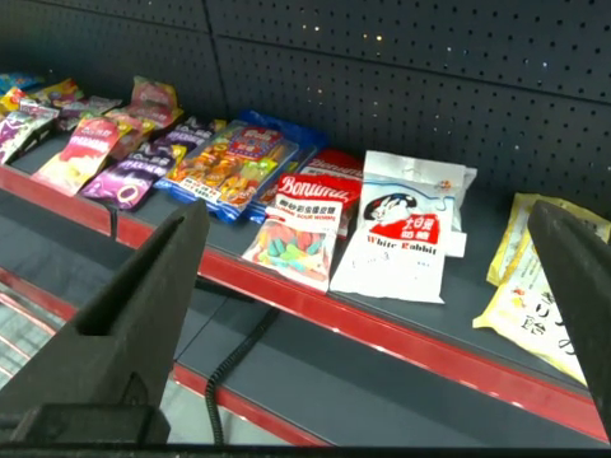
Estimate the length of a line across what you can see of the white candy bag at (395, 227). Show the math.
Physical size ≈ 12.1 cm
Endpoints: (358, 218), (449, 240)
Apparent size = √((449 − 358)² + (240 − 218)²) = 94 px
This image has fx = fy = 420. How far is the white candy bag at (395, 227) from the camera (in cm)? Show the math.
Depth = focal length × physical size ÷ apparent size = 420 × 12.1 ÷ 94 = 54.1 cm
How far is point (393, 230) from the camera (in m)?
0.54
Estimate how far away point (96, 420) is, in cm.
6.2
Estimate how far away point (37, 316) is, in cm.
105.0
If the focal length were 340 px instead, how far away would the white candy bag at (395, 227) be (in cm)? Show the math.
Depth = focal length × physical size ÷ apparent size = 340 × 12.1 ÷ 94 = 43.8 cm
